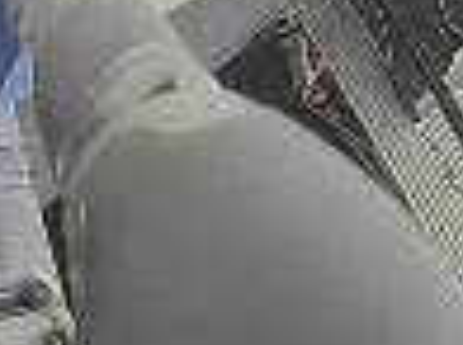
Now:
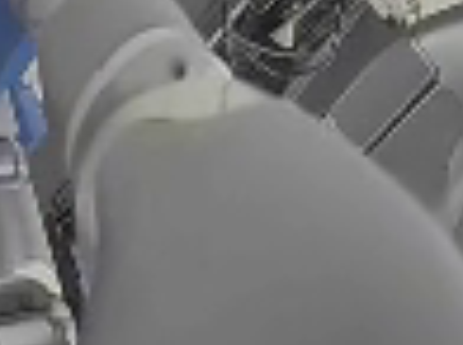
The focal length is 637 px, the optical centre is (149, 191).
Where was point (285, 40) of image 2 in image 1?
out of view
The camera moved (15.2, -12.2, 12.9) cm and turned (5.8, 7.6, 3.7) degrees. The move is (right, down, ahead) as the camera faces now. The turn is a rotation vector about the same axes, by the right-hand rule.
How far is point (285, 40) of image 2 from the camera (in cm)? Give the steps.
Match in image 1: out of view, so can't triangulate
Estimated depth ≈ 66.7 cm
